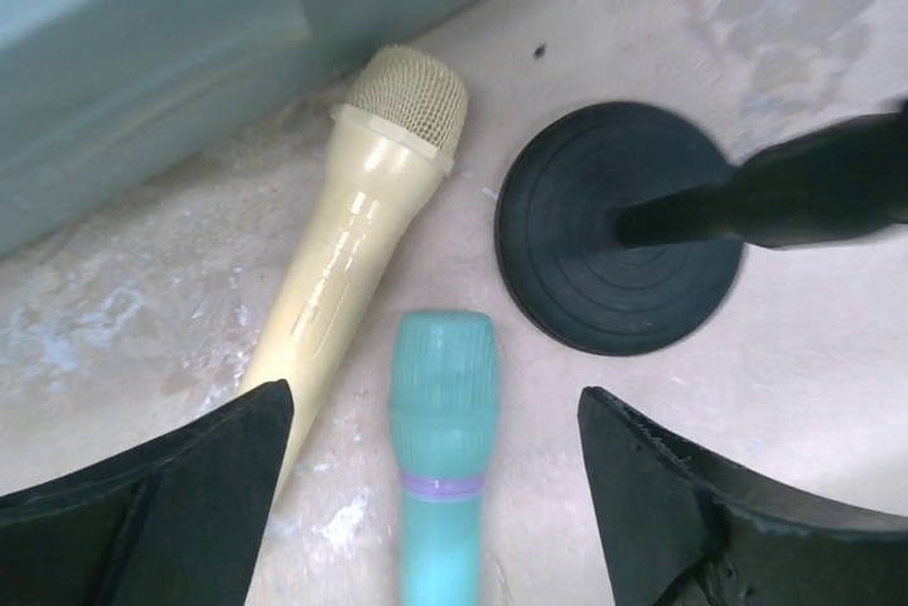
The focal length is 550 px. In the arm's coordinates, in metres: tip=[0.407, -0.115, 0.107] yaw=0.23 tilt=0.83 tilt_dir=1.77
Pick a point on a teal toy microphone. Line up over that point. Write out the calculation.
Teal toy microphone: pixel (443, 417)
Spot straight below the gripper: (434, 370)
Offset right in the image ~ 0.004 m
Offset up in the image ~ -0.018 m
Image right, in the arm's axes = (cos(yaw), sin(yaw)) = (cos(0.23), sin(0.23)) = (0.974, 0.228)
Image up, in the arm's axes = (-sin(yaw), cos(yaw)) = (-0.228, 0.974)
Move = offset right * image right + offset up * image up = 0.004 * (0.974, 0.228) + (-0.018) * (-0.228, 0.974) = (0.008, -0.017) m
Goal = tip + move = (0.407, -0.115) + (0.008, -0.017) = (0.415, -0.132) m
Length of the move = sqrt(0.008**2 + (-0.017)**2) = 0.019 m
Lined up before the move (within 0.02 m)? 0.019 < 0.02, so yes
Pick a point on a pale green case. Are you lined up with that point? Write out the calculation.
Pale green case: pixel (71, 102)
Spot straight below the gripper: (434, 370)
Offset right in the image ~ -0.079 m
Offset up in the image ~ 0.068 m
Image right, in the arm's axes = (cos(yaw), sin(yaw)) = (cos(0.23), sin(0.23)) = (0.974, 0.228)
Image up, in the arm's axes = (-sin(yaw), cos(yaw)) = (-0.228, 0.974)
Move = offset right * image right + offset up * image up = -0.079 * (0.974, 0.228) + 0.068 * (-0.228, 0.974) = (-0.092, 0.048) m
Goal = tip + move = (0.407, -0.115) + (-0.092, 0.048) = (0.315, -0.067) m
Length of the move = sqrt((-0.092)**2 + 0.048**2) = 0.104 m
Lined up (within 0.02 m)? 0.104 >= 0.02, so no
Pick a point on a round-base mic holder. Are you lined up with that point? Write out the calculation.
Round-base mic holder: pixel (621, 227)
Spot straight below the gripper: (434, 370)
Offset right in the image ~ 0.075 m
Offset up in the image ~ 0.055 m
Image right, in the arm's axes = (cos(yaw), sin(yaw)) = (cos(0.23), sin(0.23)) = (0.974, 0.228)
Image up, in the arm's axes = (-sin(yaw), cos(yaw)) = (-0.228, 0.974)
Move = offset right * image right + offset up * image up = 0.075 * (0.974, 0.228) + 0.055 * (-0.228, 0.974) = (0.061, 0.071) m
Goal = tip + move = (0.407, -0.115) + (0.061, 0.071) = (0.468, -0.044) m
Length of the move = sqrt(0.061**2 + 0.071**2) = 0.094 m
Lined up (within 0.02 m)? 0.094 >= 0.02, so no
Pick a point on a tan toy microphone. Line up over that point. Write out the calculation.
Tan toy microphone: pixel (355, 241)
Spot straight below the gripper: (434, 370)
Offset right in the image ~ -0.030 m
Offset up in the image ~ 0.047 m
Image right, in the arm's axes = (cos(yaw), sin(yaw)) = (cos(0.23), sin(0.23)) = (0.974, 0.228)
Image up, in the arm's axes = (-sin(yaw), cos(yaw)) = (-0.228, 0.974)
Move = offset right * image right + offset up * image up = -0.030 * (0.974, 0.228) + 0.047 * (-0.228, 0.974) = (-0.040, 0.039) m
Goal = tip + move = (0.407, -0.115) + (-0.040, 0.039) = (0.367, -0.076) m
Length of the move = sqrt((-0.040)**2 + 0.039**2) = 0.056 m
Lined up before the move (within 0.02 m)? 0.056 >= 0.02, so no
